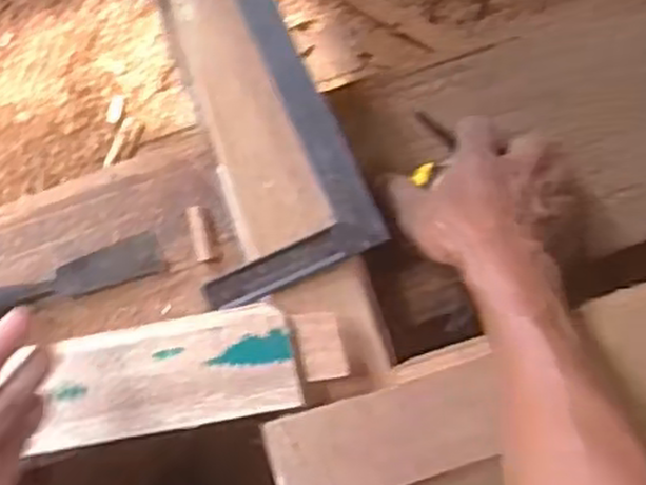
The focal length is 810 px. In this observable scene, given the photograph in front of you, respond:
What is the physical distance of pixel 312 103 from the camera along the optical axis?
56.6cm

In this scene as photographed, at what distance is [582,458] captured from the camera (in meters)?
0.453

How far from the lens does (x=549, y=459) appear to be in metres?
0.464

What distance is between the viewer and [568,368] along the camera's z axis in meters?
0.487

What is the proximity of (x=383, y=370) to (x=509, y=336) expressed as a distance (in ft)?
0.320

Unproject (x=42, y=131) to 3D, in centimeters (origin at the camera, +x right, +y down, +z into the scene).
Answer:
(-40.3, -16.1, 111.9)

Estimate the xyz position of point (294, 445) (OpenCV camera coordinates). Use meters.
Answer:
(-0.021, 0.133, 0.540)

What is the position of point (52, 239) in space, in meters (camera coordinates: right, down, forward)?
(-0.210, -0.002, 0.604)

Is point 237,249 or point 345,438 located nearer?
point 345,438

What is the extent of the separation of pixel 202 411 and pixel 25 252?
195mm

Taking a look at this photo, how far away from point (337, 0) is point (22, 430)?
91.6 cm

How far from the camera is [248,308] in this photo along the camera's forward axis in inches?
21.35

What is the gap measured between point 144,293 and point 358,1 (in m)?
0.714

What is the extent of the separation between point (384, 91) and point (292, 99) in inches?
5.20

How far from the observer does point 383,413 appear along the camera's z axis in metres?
0.551

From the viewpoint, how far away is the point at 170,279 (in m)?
0.627

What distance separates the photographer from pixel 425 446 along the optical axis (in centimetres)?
56.1

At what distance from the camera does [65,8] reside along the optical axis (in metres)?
1.135

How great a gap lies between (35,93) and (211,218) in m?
0.606
